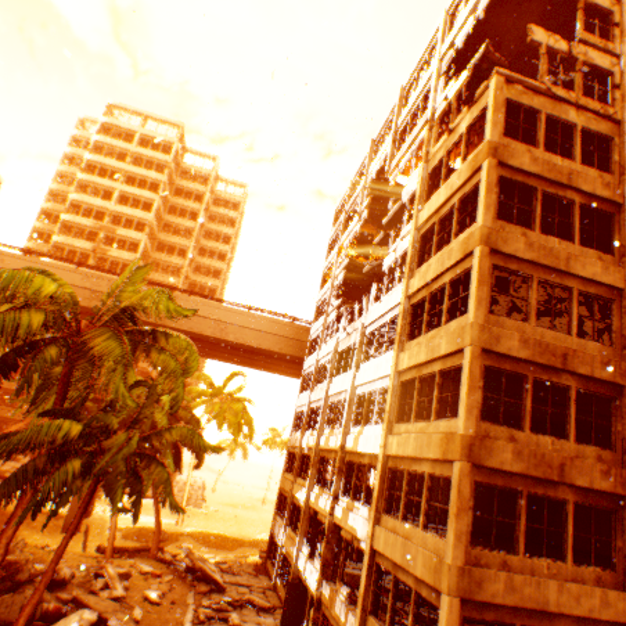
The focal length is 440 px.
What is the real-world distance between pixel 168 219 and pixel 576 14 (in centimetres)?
5595

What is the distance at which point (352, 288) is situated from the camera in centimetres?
3423

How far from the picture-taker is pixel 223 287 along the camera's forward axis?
7305cm

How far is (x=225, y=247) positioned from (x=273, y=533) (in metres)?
47.5

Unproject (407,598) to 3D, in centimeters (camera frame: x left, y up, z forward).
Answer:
(-419, -1268, 1918)

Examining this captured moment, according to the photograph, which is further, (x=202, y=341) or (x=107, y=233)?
(x=107, y=233)

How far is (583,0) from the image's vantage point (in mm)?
16828

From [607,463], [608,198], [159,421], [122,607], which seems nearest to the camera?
[607,463]

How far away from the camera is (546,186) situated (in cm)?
1403

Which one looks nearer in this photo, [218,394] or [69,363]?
[69,363]

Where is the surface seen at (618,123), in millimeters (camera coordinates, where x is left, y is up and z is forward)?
(-10591, 6519, 15473)

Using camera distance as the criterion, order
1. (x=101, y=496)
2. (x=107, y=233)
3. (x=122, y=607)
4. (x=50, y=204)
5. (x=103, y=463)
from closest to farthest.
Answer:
1. (x=103, y=463)
2. (x=122, y=607)
3. (x=101, y=496)
4. (x=107, y=233)
5. (x=50, y=204)

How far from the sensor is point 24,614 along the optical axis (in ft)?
32.8

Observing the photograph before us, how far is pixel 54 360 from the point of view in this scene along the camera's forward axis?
11.1 m

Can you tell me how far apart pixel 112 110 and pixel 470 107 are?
197 ft

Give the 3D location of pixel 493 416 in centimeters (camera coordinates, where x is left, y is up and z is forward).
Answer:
(-918, -529, 2228)

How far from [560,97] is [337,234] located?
920 inches

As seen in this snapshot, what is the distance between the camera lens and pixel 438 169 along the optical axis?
19.6m

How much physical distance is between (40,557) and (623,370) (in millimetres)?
25978

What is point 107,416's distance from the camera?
1038 cm

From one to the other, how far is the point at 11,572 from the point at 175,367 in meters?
11.0

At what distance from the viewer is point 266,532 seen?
45374 mm

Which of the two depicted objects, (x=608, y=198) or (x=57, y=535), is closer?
(x=608, y=198)
